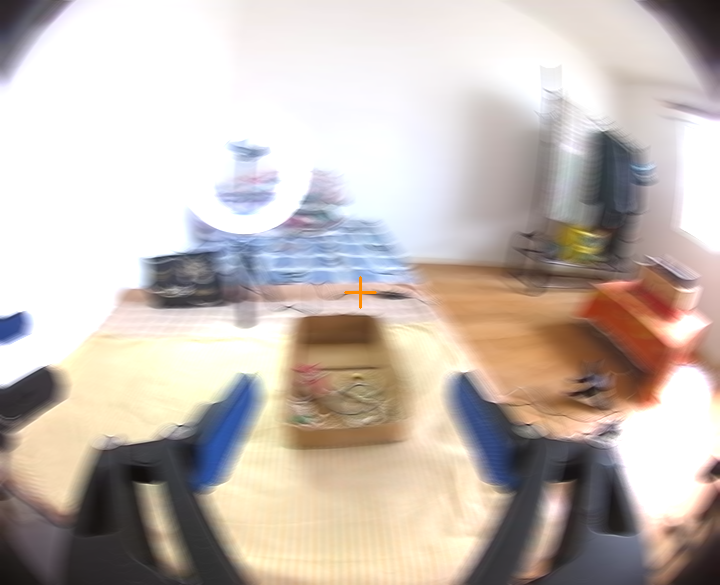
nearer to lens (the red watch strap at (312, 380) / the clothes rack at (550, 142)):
the red watch strap
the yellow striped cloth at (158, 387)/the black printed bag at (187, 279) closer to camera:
the yellow striped cloth
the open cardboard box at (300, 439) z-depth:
332 millimetres
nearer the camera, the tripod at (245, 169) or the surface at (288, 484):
the surface at (288, 484)
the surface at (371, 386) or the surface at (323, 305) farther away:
the surface at (323, 305)
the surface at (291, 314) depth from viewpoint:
665 millimetres
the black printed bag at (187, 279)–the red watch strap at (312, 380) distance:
484 millimetres
